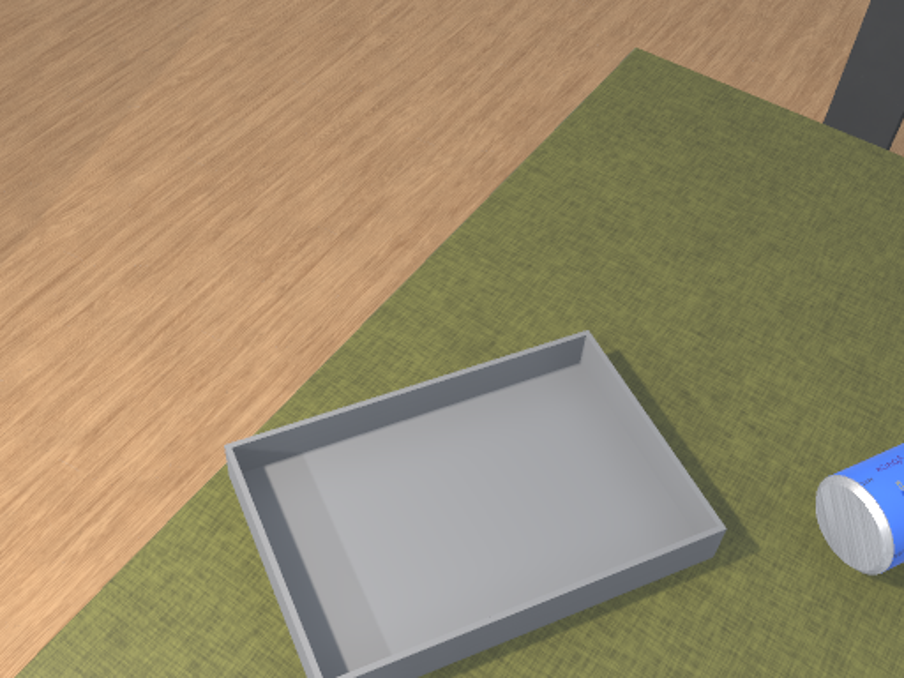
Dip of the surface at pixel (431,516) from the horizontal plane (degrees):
0 degrees
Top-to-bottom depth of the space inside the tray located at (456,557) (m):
0.03m
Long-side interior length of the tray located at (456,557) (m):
0.26m
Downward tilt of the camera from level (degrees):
49 degrees
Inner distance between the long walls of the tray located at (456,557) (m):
0.17m
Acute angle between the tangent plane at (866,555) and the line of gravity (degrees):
0 degrees
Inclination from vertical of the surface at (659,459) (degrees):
1 degree
